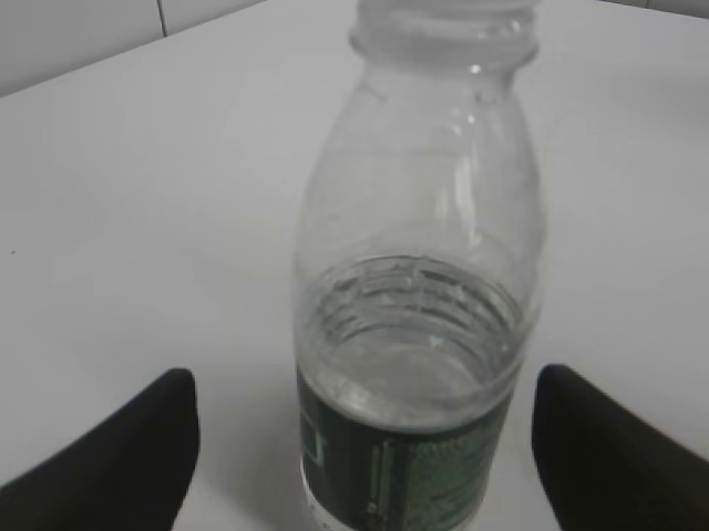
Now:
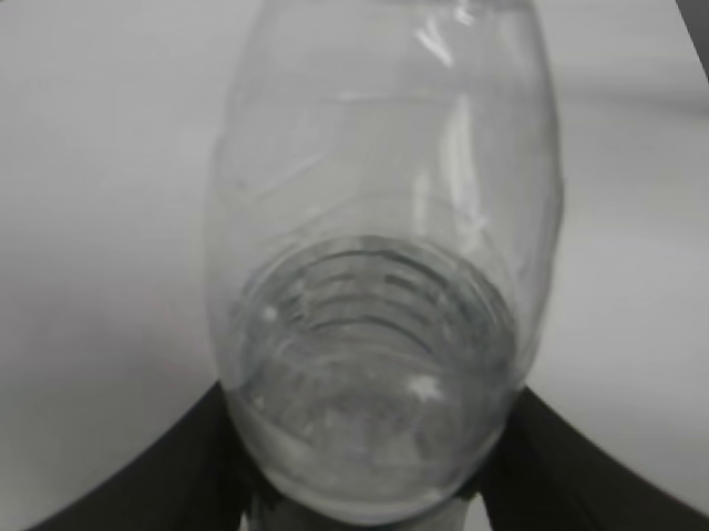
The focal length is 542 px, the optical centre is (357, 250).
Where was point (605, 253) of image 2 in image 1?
out of view
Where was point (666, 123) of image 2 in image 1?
out of view
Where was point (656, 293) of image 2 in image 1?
out of view
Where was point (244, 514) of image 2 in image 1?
on the gripper
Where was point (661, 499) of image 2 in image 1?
on the gripper
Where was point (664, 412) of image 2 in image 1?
out of view
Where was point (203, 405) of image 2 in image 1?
on the gripper
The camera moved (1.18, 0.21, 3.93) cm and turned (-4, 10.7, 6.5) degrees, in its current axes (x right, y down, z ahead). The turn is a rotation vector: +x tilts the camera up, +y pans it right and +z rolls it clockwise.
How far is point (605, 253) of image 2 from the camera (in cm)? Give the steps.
Same point in image 1: out of view, so can't triangulate
Depth ≈ 24.4 cm
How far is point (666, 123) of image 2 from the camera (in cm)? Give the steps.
Same point in image 1: out of view, so can't triangulate
Depth ≈ 33.5 cm
